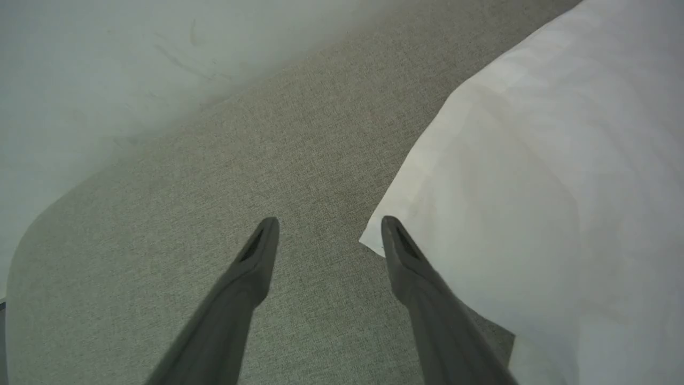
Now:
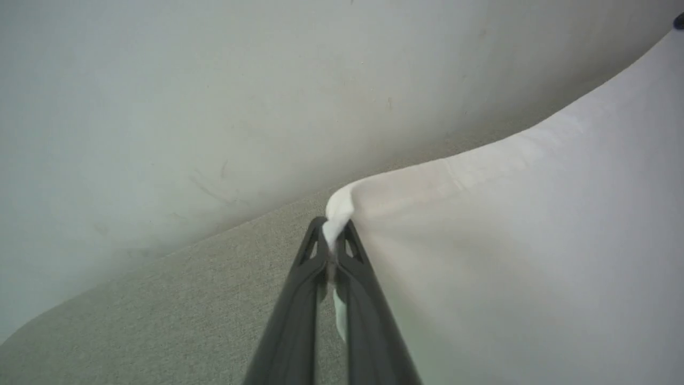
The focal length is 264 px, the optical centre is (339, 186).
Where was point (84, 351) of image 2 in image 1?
[97, 231]
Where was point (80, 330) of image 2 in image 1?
[88, 214]
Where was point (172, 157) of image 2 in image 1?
[125, 21]
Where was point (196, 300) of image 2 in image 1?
[191, 177]
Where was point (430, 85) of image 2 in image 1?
out of view
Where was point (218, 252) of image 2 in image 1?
[204, 130]
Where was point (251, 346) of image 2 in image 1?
[252, 213]
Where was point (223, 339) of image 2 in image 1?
[224, 209]
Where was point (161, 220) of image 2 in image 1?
[139, 103]
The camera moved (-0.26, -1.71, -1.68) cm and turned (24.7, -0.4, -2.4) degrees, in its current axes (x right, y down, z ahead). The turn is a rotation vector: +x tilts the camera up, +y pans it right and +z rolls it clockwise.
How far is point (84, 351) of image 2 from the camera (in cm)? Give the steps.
In image 1: (97, 231)
Lens distortion: too large to triangulate
Depth by eye ≈ 21.7 cm
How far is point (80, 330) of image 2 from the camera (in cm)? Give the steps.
In image 1: (88, 214)
Lens distortion: too large to triangulate
Depth by eye ≈ 23.5 cm
